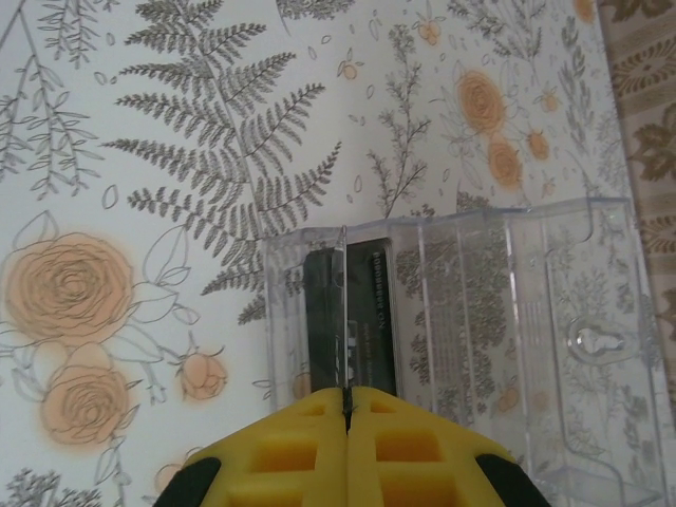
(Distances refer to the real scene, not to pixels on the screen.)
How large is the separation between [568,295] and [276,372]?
0.208 meters

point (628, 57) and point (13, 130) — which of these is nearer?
point (13, 130)

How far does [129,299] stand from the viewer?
154mm

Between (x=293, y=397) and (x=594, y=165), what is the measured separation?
277 mm

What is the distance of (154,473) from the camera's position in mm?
152

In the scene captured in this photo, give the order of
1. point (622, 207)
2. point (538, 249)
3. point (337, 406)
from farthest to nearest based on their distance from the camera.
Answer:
point (622, 207)
point (538, 249)
point (337, 406)

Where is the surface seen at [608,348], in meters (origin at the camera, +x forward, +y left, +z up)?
(0.292, -0.192, -0.068)

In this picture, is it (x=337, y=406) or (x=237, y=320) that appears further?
(x=237, y=320)

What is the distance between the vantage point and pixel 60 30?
0.152 metres

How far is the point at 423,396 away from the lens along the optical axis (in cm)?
21.2

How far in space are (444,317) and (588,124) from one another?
0.204 meters

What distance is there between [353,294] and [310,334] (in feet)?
0.113

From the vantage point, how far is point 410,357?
0.210 metres

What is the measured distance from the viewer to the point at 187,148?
0.169 meters

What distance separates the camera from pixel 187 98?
17.1cm

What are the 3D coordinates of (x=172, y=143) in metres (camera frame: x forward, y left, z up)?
(0.167, 0.069, 0.045)

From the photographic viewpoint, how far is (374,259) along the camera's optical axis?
0.148 meters

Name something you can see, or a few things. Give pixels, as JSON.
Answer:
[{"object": "clear box", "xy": [507, 317]}, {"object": "credit card", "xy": [343, 317]}]
